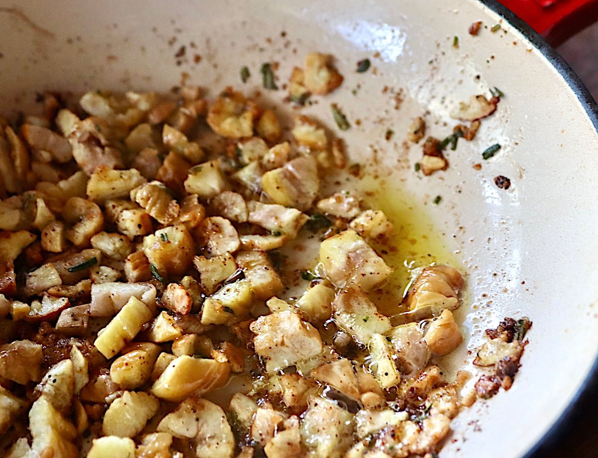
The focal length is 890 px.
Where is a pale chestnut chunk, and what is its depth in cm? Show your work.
Location: (190, 377)
Edge pixels: (151, 388), (229, 367)
Apparent size = sqrt((229 - 151)**2 + (388 - 367)**2) = 81 px
True size ~ 1.9 cm
Depth = focal length * true size / apparent size = 890 * 1.9 / 81 = 20.9 cm
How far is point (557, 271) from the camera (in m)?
0.211
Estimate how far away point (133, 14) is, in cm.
25.8
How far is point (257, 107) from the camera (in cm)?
26.5
